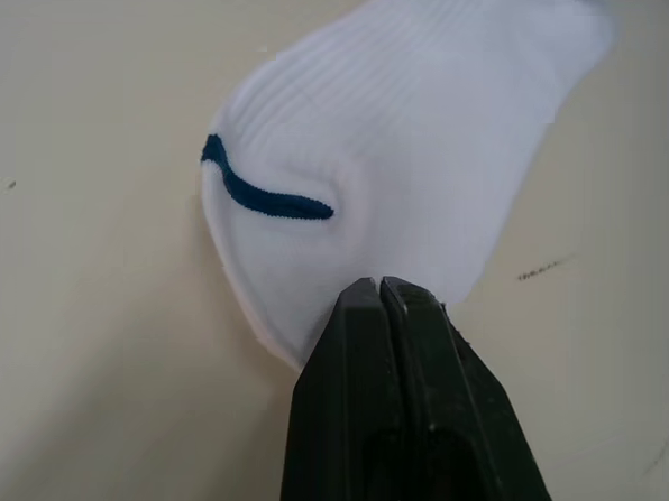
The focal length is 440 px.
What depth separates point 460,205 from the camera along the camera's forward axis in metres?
0.123

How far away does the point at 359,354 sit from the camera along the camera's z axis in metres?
0.065

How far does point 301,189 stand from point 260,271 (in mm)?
24

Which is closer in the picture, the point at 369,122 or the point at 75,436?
the point at 75,436

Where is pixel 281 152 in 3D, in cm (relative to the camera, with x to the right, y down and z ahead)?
(-1.3, -2.4, 10.8)

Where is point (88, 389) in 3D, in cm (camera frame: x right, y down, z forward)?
(-4.9, 2.8, 8.9)

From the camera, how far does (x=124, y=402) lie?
0.090 metres

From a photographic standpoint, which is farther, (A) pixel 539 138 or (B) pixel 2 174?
(A) pixel 539 138

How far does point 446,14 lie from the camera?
14.7 centimetres

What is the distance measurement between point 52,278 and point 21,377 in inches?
0.83

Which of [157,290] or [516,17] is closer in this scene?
[157,290]

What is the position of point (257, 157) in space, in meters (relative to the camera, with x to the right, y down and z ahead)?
(-0.018, -0.022, 0.106)

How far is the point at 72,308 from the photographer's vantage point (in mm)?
95

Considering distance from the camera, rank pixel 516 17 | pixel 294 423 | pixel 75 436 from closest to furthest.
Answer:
pixel 294 423
pixel 75 436
pixel 516 17

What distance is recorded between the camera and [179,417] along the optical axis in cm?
8.9

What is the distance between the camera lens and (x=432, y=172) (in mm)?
125

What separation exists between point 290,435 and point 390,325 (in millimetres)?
23

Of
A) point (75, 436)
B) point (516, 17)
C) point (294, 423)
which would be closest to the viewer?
point (294, 423)

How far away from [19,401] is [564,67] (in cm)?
18.8

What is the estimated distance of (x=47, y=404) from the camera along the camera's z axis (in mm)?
87

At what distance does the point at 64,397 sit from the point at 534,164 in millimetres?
131

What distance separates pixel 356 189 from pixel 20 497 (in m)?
0.091

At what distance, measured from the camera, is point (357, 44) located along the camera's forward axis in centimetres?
13.2
